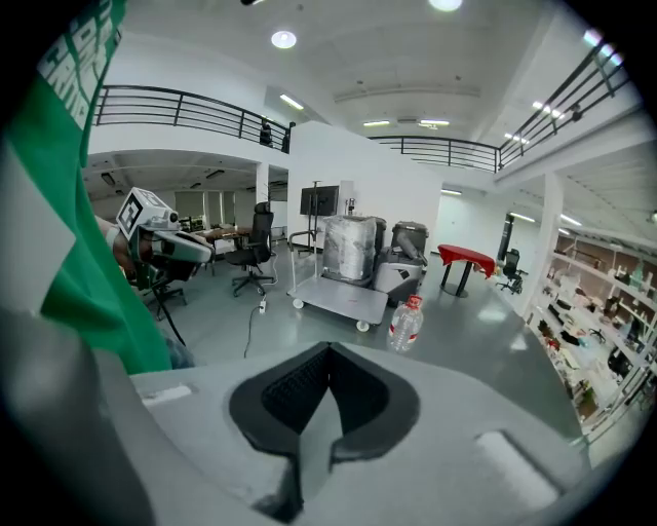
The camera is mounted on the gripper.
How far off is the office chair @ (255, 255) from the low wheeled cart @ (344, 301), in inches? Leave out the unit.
48.3
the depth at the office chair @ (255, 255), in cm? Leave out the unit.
184.8
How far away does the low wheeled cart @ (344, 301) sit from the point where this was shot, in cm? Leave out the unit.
163.7
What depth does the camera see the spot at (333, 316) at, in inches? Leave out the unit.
65.0
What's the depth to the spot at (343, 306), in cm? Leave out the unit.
153.6
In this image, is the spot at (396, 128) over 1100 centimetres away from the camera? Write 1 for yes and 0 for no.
0
